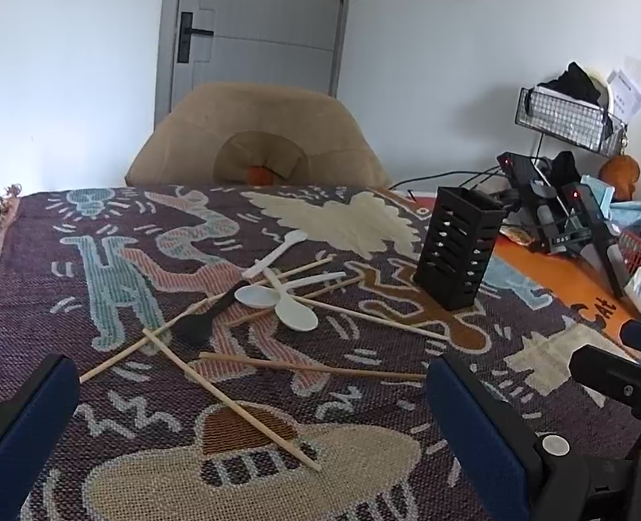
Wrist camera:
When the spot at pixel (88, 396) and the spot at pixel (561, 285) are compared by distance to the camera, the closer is the spot at pixel (88, 396).
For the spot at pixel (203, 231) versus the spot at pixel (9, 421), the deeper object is the spot at pixel (203, 231).
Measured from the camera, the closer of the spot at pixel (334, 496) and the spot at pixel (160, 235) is the spot at pixel (334, 496).
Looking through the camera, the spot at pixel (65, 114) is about 145 centimeters away.
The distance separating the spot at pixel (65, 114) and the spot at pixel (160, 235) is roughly 143 centimeters.
